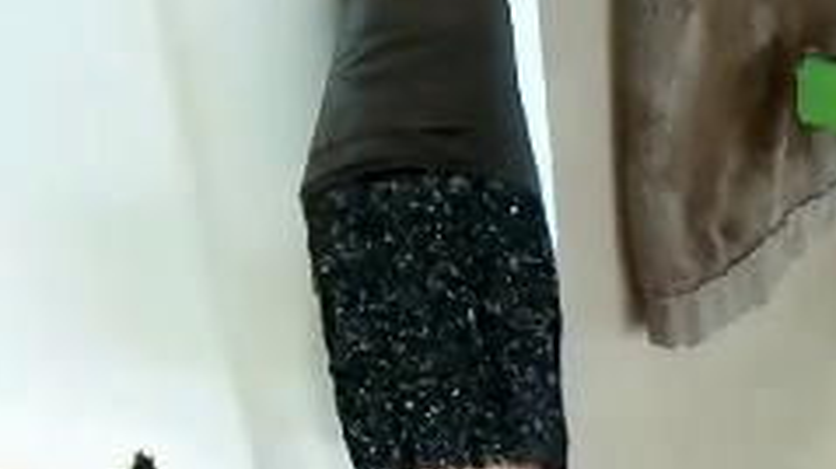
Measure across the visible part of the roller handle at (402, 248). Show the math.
Physical span: about 2.1 cm
Edges: (309, 263), (547, 226)
Apparent span = sqrt((547 - 309)^2 + (263 - 226)^2) = 241 px
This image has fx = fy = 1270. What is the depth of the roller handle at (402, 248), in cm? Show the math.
Depth = focal length * physical span / apparent span = 1270 * 2.1 / 241 = 11.1 cm
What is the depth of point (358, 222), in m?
0.107
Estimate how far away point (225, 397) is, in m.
0.198
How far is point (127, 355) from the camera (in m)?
0.199
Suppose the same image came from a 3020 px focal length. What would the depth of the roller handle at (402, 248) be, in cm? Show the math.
Depth = focal length * physical span / apparent span = 3020 * 2.1 / 241 = 26.3 cm
